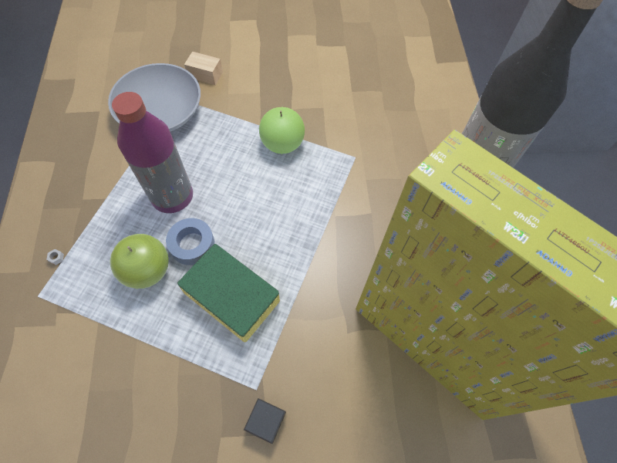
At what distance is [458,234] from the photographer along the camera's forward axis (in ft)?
0.944

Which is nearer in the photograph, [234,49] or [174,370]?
[174,370]

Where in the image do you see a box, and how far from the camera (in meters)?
[496,286], 0.298 meters

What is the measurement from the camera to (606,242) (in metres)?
0.265

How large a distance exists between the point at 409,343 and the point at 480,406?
3.71 inches

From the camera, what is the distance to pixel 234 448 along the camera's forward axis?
47.5 centimetres

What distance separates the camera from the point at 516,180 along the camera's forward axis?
11.14 inches

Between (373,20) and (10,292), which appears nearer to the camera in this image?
(10,292)

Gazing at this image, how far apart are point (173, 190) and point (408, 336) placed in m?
0.329

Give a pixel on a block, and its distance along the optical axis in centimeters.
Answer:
(204, 68), 68.1 centimeters

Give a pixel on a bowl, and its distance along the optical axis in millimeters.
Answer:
(161, 92), 687 millimeters

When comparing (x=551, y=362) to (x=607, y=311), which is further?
(x=551, y=362)

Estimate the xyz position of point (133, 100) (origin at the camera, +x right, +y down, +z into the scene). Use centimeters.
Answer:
(-17.7, -13.2, 45.3)

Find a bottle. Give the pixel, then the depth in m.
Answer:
(151, 154), 0.487 m

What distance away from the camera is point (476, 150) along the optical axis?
29.3 centimetres

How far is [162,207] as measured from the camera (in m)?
0.584

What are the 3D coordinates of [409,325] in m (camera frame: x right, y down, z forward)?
(0.103, 0.095, 0.455)

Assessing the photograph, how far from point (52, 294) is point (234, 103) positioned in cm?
36.6

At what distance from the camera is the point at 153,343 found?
0.521 meters

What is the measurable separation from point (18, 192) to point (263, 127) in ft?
1.134

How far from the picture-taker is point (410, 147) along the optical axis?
656 millimetres
